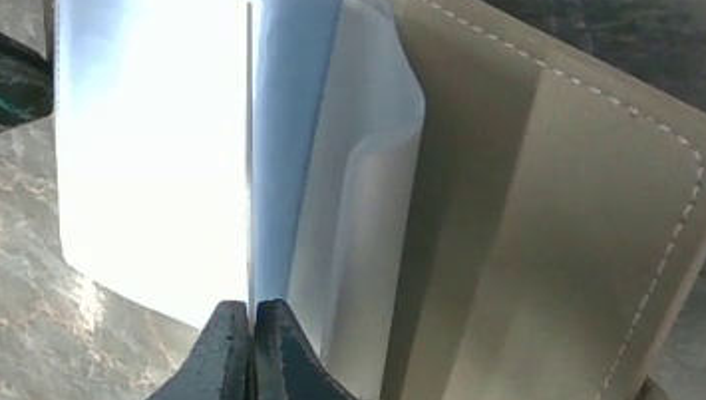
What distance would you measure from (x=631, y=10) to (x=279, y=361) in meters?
0.076

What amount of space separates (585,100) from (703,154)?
0.064ft

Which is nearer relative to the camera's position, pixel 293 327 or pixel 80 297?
pixel 293 327

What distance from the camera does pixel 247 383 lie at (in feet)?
0.353

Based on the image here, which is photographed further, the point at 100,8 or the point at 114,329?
the point at 114,329

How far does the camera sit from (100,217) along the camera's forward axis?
0.202 m

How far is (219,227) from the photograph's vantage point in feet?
0.607

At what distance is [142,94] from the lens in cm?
18.0

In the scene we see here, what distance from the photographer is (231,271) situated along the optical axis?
7.46 inches

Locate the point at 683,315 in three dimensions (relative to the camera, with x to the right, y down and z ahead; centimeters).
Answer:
(5.5, 1.9, 15.0)

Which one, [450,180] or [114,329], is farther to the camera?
[114,329]

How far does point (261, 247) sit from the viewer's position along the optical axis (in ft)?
0.598

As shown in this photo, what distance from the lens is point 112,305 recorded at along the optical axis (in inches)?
9.95

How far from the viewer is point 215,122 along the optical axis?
6.80 inches

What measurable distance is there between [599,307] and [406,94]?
0.051m

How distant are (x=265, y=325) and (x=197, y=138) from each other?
0.061 meters

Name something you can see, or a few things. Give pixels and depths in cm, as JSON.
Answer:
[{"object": "open holder", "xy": [597, 235], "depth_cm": 15.2}]

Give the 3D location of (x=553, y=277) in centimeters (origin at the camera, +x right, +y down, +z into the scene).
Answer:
(3.6, 1.4, 16.0)
